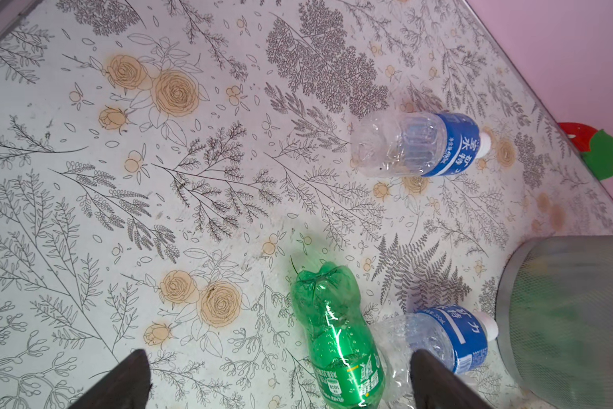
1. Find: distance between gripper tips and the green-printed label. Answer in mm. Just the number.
166
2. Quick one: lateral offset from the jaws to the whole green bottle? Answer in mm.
55 right
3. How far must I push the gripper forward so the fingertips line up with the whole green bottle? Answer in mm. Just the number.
87
